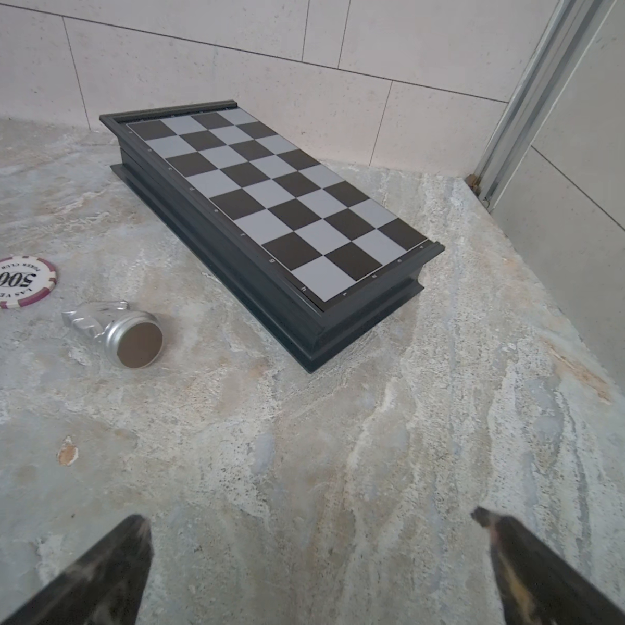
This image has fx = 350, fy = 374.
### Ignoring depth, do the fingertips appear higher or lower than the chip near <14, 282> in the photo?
lower

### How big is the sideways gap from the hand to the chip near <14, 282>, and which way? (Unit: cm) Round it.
18 centimeters to the left

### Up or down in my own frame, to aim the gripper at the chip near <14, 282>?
up

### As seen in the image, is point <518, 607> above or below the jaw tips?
below

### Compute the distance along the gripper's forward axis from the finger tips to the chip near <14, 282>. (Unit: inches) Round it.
6 inches

